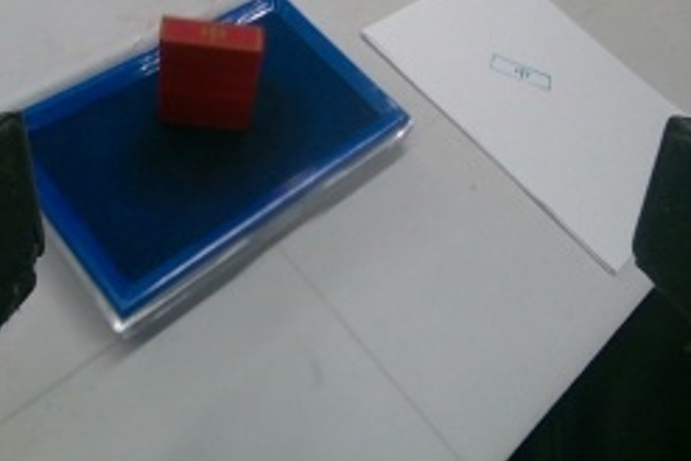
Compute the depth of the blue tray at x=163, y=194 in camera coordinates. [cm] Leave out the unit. 20.5
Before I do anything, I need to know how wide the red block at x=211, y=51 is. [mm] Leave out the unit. 32
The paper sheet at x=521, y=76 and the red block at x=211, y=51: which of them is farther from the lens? paper sheet
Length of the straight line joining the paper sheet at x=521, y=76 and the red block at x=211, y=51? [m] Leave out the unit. 0.162
